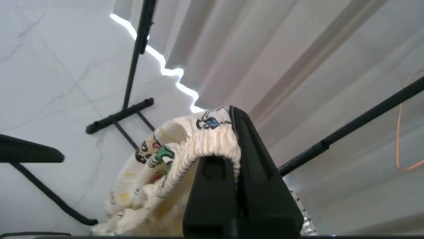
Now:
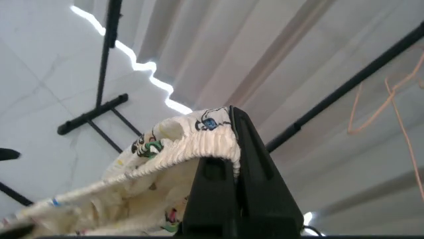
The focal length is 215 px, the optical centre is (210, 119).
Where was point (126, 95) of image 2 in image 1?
[151, 99]
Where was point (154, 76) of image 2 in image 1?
[181, 81]
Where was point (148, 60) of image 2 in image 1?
[176, 66]
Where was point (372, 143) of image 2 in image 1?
[412, 170]
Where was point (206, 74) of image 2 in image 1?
[231, 83]
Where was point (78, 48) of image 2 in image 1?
[112, 53]
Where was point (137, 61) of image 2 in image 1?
[166, 67]
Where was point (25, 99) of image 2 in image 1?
[61, 98]
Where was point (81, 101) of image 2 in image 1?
[110, 103]
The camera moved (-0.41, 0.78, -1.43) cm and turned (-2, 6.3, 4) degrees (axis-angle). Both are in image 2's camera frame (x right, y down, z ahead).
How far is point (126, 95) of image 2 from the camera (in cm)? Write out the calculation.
In image 1: (151, 99)
Lens distortion: small
With the camera's turn undone = (151, 99) rotated by (2, -6.3, -4) degrees = (123, 96)
Disparity in x = 123 - 126 = -3 px, too small to triangulate
Depth by eye ≈ 124.8 cm
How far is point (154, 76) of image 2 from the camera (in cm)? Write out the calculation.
In image 1: (181, 81)
Lens distortion: small
With the camera's turn undone = (181, 81) rotated by (2, -6.3, -4) degrees = (153, 75)
Disparity in x = 153 - 154 = -1 px, too small to triangulate
Depth by eye ≈ 133.9 cm
